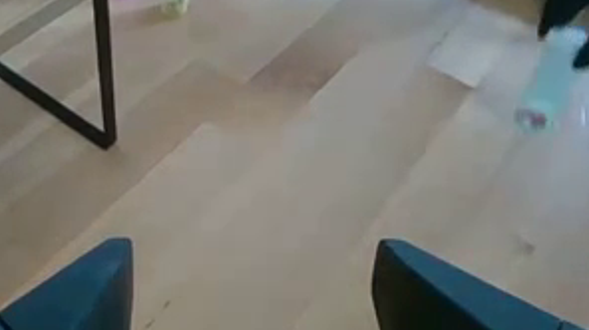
- distance camera the spot at (52,187)
I need it in m. Reply in plain English.
- It's roughly 0.415m from the lens.
- distance camera the spot at (502,241)
I need it in m. Reply in plain English.
- It's roughly 0.456m from the lens.
- distance camera the spot at (237,293)
I need it in m. Reply in plain English.
- It's roughly 0.394m from the lens.
- distance camera the spot at (408,233)
I need it in m. Reply in plain English.
- It's roughly 0.446m from the lens.
- distance camera the spot at (96,323)
I need it in m. Reply in plain English.
- It's roughly 0.081m from the lens.
- distance camera the spot at (168,68)
I need it in m. Reply in plain English.
- It's roughly 0.504m from the lens.
- distance from camera to the spot at (416,257) (m)? Reply in plain English.
- The camera is 0.100m from the spot at (416,257).
- Judging from the image, how far is the spot at (416,257) from the spot at (168,68) (m)? Reply in plain English.
- Just about 0.431m.
